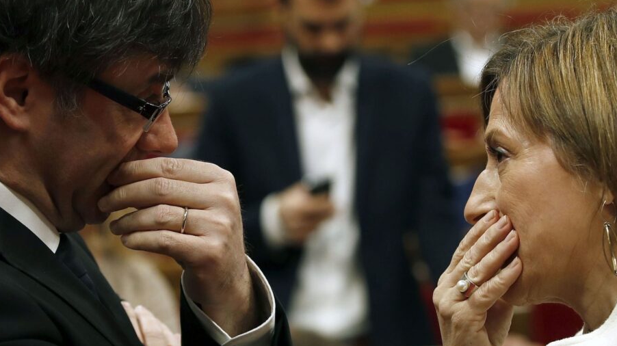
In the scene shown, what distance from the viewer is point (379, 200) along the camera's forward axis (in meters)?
7.09

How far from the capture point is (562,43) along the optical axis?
10.5 feet

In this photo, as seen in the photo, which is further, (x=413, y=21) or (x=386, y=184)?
(x=413, y=21)

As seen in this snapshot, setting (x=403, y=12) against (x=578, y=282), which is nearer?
(x=578, y=282)

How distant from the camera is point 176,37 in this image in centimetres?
312

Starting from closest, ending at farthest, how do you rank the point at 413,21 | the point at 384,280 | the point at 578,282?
the point at 578,282
the point at 384,280
the point at 413,21

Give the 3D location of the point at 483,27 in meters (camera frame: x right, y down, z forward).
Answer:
(1.22, -1.02, 12.19)

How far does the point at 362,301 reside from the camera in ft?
23.4

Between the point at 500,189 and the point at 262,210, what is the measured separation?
147 inches

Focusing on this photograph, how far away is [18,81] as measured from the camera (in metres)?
2.95

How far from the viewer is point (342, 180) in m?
7.33

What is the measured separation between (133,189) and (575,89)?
80 centimetres

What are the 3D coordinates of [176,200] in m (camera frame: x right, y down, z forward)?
(-0.24, 0.05, 3.13)

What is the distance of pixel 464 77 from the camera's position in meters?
12.1

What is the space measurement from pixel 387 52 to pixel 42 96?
11.3 m

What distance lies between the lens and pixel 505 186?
322 centimetres

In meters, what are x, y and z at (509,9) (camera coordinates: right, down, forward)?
(1.71, -1.39, 14.91)

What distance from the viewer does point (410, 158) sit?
23.6ft

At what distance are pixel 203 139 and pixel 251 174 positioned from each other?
0.33 metres

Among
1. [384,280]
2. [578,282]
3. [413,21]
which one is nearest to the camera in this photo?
[578,282]

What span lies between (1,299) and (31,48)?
0.45 meters

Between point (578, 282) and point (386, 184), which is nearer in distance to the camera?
point (578, 282)

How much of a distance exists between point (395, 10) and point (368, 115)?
31.3 feet
